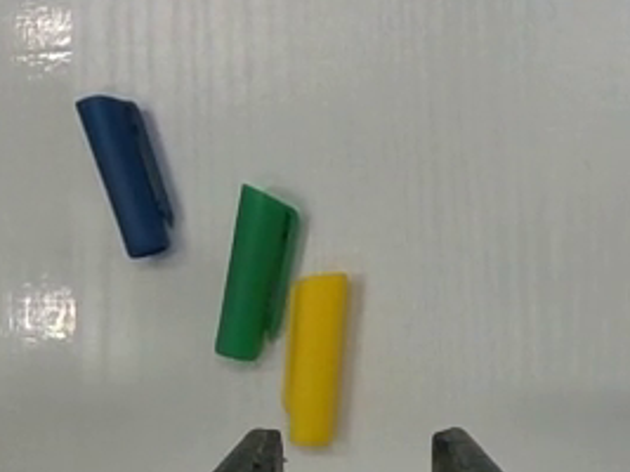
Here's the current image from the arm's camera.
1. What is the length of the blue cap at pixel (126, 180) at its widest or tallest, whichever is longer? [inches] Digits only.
1.6
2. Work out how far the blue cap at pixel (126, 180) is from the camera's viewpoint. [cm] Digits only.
22.9
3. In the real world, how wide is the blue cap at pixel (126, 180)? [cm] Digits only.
1.5
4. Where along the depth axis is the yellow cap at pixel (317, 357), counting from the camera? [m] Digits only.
0.220
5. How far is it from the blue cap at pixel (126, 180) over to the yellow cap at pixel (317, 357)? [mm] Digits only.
65
